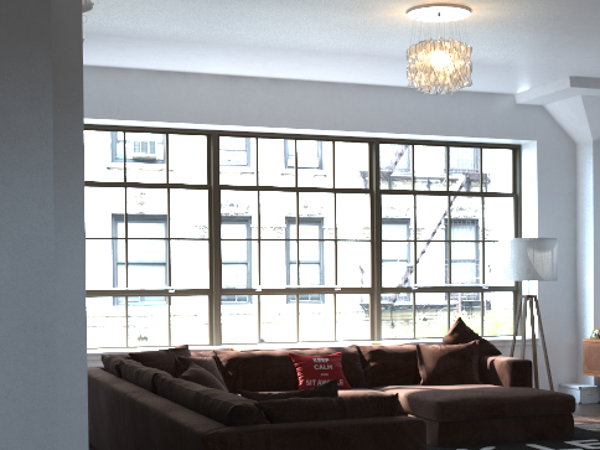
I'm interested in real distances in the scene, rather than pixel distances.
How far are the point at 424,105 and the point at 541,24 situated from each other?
8.68ft

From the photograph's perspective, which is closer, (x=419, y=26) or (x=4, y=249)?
(x=4, y=249)

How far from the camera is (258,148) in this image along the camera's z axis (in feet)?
33.4

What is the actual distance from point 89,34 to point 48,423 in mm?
4934

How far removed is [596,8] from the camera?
729cm

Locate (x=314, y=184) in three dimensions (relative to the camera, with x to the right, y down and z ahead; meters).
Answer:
(0.14, -0.38, 10.34)

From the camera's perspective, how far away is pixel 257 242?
10.1 m

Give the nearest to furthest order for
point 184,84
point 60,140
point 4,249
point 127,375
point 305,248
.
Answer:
point 4,249 → point 60,140 → point 127,375 → point 184,84 → point 305,248

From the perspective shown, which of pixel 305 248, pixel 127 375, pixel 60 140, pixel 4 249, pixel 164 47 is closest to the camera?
pixel 4 249

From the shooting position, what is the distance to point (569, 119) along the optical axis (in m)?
10.6

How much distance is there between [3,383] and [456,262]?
746 centimetres

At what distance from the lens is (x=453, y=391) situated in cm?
818

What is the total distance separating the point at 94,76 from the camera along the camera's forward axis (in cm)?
938

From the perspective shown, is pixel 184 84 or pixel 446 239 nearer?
pixel 184 84

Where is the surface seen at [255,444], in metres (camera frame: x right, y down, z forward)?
(-0.19, 0.94, 4.70)

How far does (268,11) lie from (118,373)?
2.66 meters

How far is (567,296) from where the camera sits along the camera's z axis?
10.7 m

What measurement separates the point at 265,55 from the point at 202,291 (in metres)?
2.28

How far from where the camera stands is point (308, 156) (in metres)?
10.3

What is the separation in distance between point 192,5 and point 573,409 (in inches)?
155

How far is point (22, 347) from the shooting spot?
12.3 ft

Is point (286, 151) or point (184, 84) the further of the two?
point (286, 151)

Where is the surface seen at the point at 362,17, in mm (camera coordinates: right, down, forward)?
(434, -1411, 7629)
